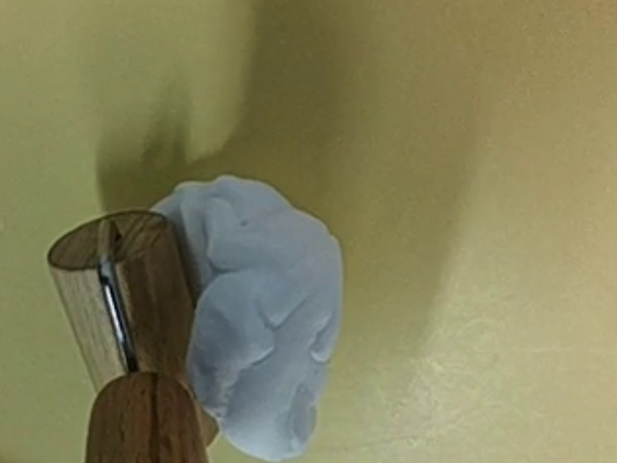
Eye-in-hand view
Give me the depth of the dough at (261, 335). Round it. Write numbers in words.
fourteen centimetres
Checking: how far is the small wooden roller at (125, 294) from my camera right now? Round it. Write numbers in words.
fourteen centimetres
How much more remote from the camera is the spot at (24, 418) than the spot at (73, 278)? Round it. Write numbers in words.
seven centimetres
What distance is the yellow tray at (556, 136) from the camera at? Round it. Write numbers in words.
fifteen centimetres
9 centimetres: is the spot at (0, 406) farther than that from the camera? (Y/N)
Y
